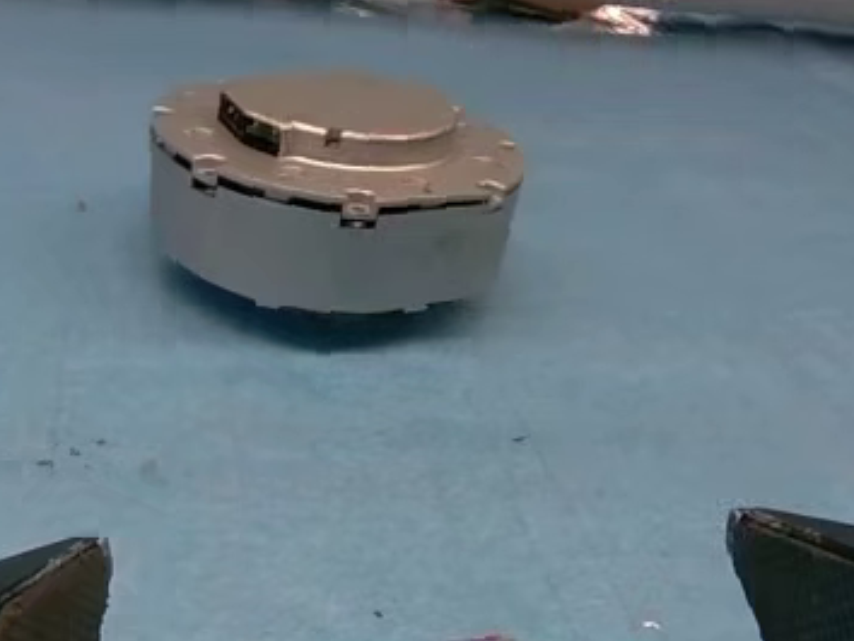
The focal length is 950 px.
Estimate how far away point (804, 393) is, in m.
0.250
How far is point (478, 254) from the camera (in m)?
0.238
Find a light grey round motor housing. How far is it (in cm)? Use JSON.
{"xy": [312, 191], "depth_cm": 21.0}
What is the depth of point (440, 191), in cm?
22.1
